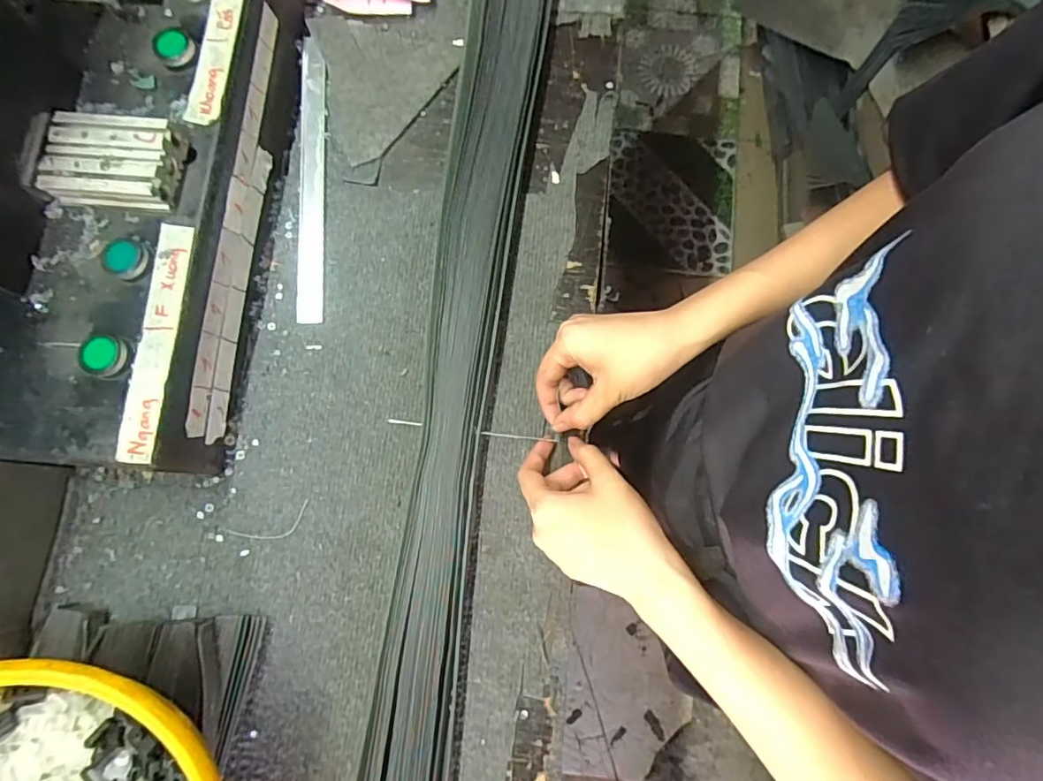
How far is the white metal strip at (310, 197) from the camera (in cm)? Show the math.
Edges: (315, 42), (310, 324)
Physical size ≈ 24.6 cm
Apparent size = sqrt((315 - 310)^2 + (324 - 42)^2) = 282 px
Focal length ≈ 550 px
Depth = focal length * physical size / apparent size = 550 * 24.6 / 282 = 48.0 cm
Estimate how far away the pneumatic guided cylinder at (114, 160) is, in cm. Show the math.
Edges: (21, 153), (185, 167)
Physical size ≈ 11.5 cm
Apparent size = sqrt((185 - 21)^2 + (167 - 153)^2) = 165 px
Depth = focal length * physical size / apparent size = 550 * 11.5 / 165 = 38.3 cm
